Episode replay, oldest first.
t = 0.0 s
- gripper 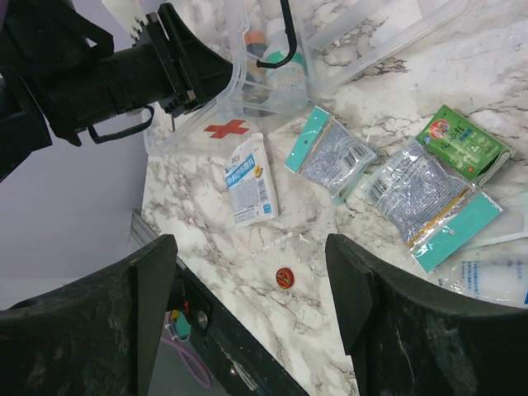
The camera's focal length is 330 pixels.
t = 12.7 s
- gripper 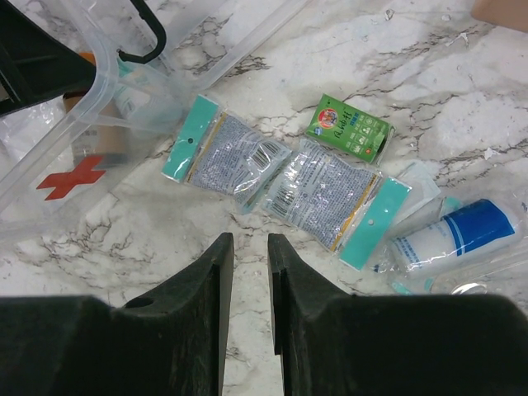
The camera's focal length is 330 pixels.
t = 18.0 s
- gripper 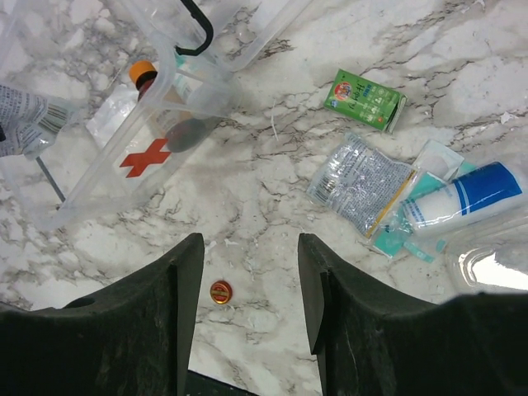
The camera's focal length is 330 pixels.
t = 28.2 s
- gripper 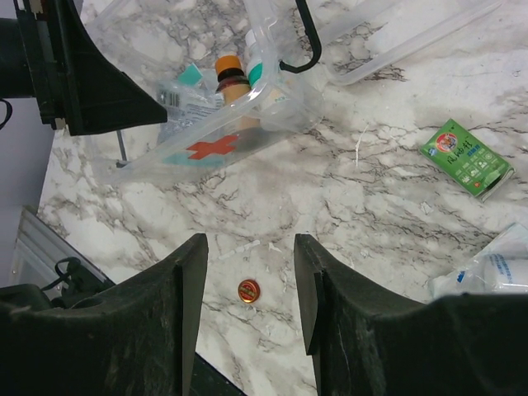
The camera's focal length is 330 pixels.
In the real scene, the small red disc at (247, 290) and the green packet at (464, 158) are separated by 25 centimetres, point to point.
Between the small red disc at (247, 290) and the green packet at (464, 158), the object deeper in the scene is the small red disc.
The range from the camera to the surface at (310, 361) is 33 centimetres.
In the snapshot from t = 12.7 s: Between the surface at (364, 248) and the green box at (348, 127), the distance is 10 centimetres.
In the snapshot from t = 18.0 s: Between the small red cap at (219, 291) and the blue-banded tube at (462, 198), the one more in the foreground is the blue-banded tube.
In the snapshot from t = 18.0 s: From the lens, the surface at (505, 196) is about 22 centimetres away.
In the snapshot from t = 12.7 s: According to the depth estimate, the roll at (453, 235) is 22 centimetres from the camera.
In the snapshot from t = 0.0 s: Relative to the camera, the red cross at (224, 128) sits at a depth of 39 centimetres.
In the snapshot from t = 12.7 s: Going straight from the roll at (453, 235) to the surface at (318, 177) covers 11 centimetres.
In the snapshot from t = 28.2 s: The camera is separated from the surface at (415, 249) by 29 centimetres.
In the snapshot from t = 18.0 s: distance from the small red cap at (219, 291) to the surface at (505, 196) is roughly 28 centimetres
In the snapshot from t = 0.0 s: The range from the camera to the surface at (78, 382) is 7 centimetres.
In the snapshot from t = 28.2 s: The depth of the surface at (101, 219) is 51 centimetres.
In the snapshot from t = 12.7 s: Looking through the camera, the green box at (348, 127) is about 25 centimetres away.
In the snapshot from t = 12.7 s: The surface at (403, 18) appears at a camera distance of 25 centimetres.
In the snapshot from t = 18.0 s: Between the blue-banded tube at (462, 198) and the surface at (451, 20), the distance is 14 centimetres.
